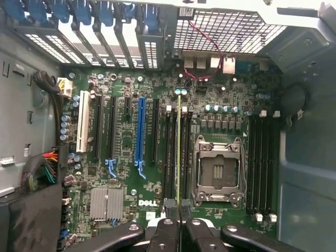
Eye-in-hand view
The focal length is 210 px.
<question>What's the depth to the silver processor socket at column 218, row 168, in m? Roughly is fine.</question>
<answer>0.30 m</answer>
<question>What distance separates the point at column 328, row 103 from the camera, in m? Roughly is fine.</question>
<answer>0.23 m</answer>
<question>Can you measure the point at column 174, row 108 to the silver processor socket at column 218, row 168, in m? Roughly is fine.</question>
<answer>0.11 m</answer>
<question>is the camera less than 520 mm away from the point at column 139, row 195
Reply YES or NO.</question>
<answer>YES</answer>
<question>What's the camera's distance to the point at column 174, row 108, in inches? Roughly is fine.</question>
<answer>12 in</answer>
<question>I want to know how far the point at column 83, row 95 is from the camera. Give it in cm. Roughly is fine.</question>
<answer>29 cm</answer>
